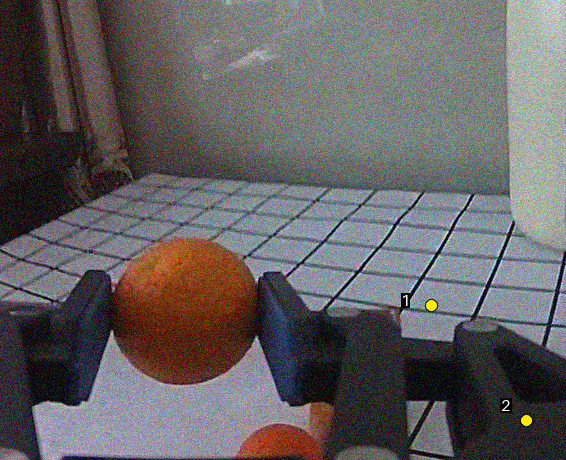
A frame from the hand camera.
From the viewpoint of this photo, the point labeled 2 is 7 centimetres away.
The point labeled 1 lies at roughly 39 centimetres from the camera.
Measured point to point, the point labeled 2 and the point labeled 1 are 32 centimetres apart.
